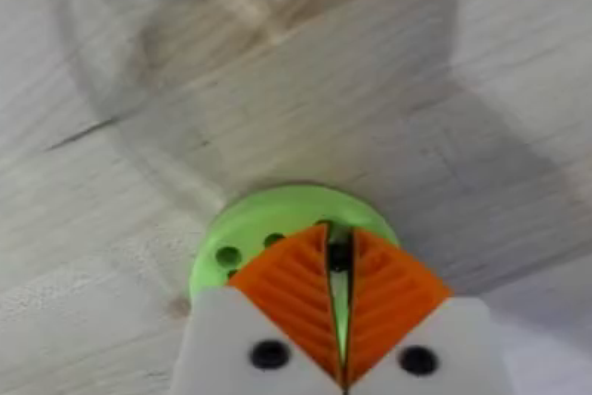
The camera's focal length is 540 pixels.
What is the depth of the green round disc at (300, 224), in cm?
20.6
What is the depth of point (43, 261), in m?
0.230
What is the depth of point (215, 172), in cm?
21.2
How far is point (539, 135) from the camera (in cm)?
20.7
